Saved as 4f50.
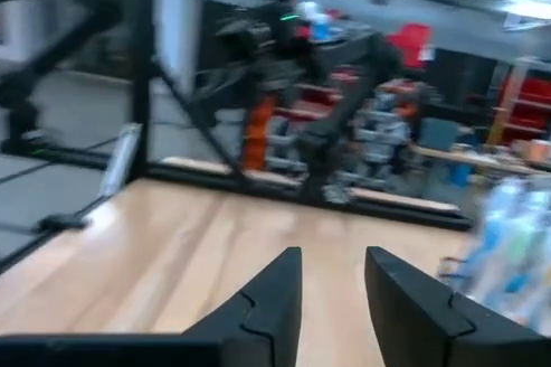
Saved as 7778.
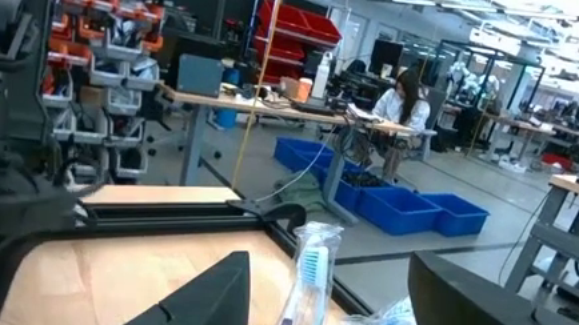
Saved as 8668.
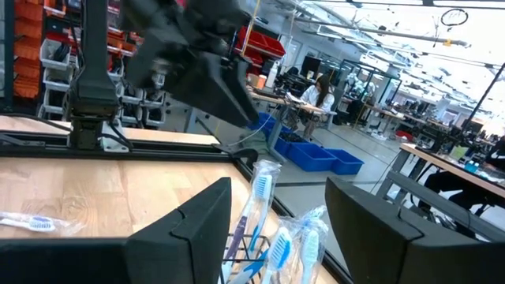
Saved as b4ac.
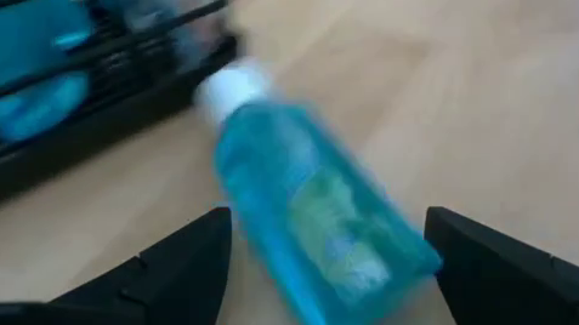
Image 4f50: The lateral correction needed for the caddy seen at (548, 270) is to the right.
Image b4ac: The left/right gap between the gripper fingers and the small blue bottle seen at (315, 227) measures 4 millimeters to the left.
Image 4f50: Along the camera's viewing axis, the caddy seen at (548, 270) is 230 millimeters out.
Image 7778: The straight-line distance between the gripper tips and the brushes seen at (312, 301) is 188 millimeters.
